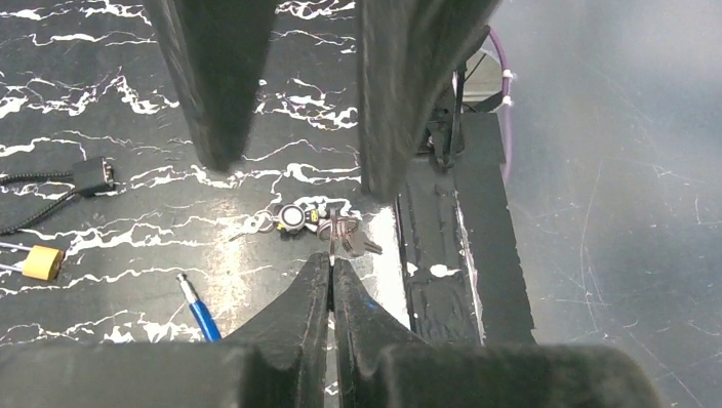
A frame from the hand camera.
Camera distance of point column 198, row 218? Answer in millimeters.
I'd say 442 mm.
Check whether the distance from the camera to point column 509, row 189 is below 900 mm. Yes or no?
yes
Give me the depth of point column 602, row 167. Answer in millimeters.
516 mm from the camera.
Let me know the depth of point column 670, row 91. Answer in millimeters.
It's 565 mm away.
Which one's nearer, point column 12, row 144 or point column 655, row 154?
Point column 12, row 144 is the nearer one.
